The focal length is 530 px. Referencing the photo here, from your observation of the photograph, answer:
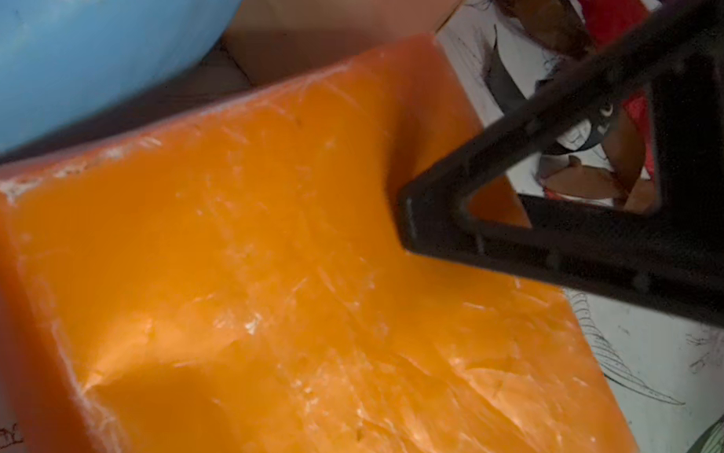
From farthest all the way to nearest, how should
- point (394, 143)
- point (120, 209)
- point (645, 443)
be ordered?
point (645, 443) → point (394, 143) → point (120, 209)

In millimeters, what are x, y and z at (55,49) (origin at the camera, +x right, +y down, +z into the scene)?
(-61, -33, 98)

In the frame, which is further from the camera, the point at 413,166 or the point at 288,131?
the point at 413,166

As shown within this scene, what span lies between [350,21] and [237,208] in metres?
0.098

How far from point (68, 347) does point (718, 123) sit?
0.385 ft

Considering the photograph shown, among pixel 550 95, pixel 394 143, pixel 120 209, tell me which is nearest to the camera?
pixel 120 209

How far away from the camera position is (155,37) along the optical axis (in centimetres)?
14.0

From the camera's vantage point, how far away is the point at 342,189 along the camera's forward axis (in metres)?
0.124

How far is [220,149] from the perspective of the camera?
4.23 inches

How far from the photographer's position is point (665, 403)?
0.332 meters

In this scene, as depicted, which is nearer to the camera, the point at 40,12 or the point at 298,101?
the point at 40,12

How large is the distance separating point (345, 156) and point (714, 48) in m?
0.065

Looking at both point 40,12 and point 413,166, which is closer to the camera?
point 40,12

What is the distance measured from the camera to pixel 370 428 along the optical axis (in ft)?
0.354

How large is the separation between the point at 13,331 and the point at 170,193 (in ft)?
0.123

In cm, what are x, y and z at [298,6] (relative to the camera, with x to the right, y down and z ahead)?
(-2.4, -6.8, 18.7)

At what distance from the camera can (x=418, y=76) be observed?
154 millimetres

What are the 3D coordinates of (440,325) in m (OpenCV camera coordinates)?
(0.017, 0.022, 0.129)

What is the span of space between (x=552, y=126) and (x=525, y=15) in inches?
10.09

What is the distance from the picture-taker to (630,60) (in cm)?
11.0

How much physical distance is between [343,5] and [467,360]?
11.2 cm

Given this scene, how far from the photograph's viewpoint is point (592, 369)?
15.8cm

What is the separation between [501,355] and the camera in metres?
0.138
